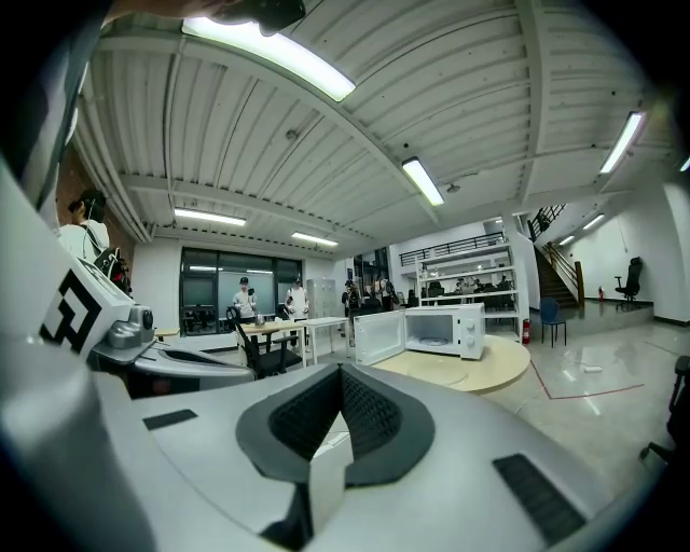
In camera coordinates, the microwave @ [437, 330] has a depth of 98 cm.
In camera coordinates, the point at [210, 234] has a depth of 333 cm.
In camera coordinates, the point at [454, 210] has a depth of 307 cm.
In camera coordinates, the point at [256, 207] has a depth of 243 cm.
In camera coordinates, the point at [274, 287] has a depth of 471 cm.
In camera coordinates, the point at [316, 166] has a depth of 193 cm.
